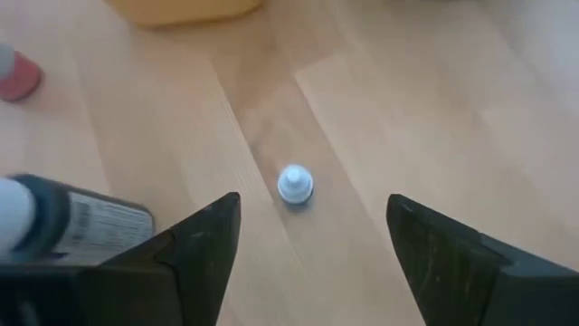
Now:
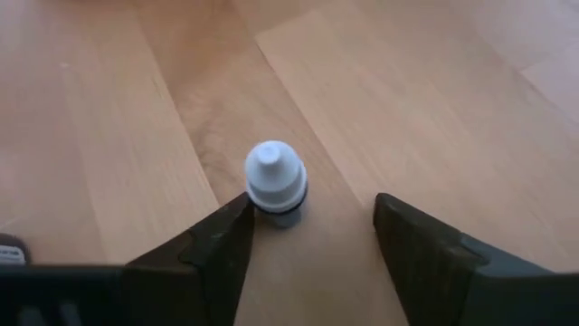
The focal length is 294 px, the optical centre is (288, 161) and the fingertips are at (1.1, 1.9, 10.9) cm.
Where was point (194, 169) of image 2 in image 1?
[252, 168]
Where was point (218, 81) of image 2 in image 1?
[267, 104]
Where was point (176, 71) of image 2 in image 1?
[237, 95]
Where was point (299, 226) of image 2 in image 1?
[310, 211]
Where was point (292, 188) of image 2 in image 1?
[304, 192]
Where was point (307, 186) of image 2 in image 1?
[312, 191]
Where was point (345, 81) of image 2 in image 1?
[355, 112]
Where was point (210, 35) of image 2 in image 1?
[261, 69]
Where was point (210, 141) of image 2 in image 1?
[262, 149]
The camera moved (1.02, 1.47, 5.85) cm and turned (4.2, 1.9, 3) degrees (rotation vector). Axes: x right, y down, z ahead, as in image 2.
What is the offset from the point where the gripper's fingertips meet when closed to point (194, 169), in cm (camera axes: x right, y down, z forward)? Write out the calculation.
Same point in image 1: (252, 168)
Lens distortion: small
Corrected for the turn = (252, 168) rotated by (-4.2, -1.9, -3) degrees = (243, 192)
Shift in x = 243 − 194 = 49 px
Pixels from centre = 243 − 288 = -45 px
Depth = (focal length × move right − pixels from centre × move ahead) / shift = (294 × 1.02 − (-45) × 5.85) / 49 = (299.88 − (-263.25)) / 49 = 563.13 / 49 = 11.5 cm
Right of the camera = (x − centre x) × depth / focal length = (194 − 288) × 11.5 / 294 = -3.7 cm
Down from the camera = (y − centre y) × depth / focal length = (169 − 161) × 11.5 / 294 = 0.3 cm
From the fingertips = (right, down, depth) − fingertips = (-3.7, 0.3, 11.5) − (1.1, 1.9, 10.9) = (-4.8, -1.6, 0.6) cm
Is that point where the fingertips would close? maybe
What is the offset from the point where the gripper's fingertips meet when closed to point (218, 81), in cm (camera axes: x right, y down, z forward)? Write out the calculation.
Same point in image 1: (267, 104)
Lens distortion: small
Corrected for the turn = (267, 104) rotated by (-4.2, -1.9, -3) degrees = (255, 127)
Shift in y = 127 − 81 = 46 px
Pixels from centre = 127 − 161 = -34 px
Depth = (focal length × move down − pixels from centre × move ahead) / shift = (294 × 1.47 − (-34) × 5.85) / 46 = (432.18 − (-198.9)) / 46 = 631.08 / 46 = 13.7 cm
Right of the camera = (x − centre x) × depth / focal length = (218 − 288) × 13.7 / 294 = -3.3 cm
Down from the camera = (y − centre y) × depth / focal length = (81 − 161) × 13.7 / 294 = -3.7 cm
From the fingertips = (right, down, depth) − fingertips = (-3.3, -3.7, 13.7) − (1.1, 1.9, 10.9) = (-4.4, -5.6, 2.8) cm
Is that point where the fingertips would close? no
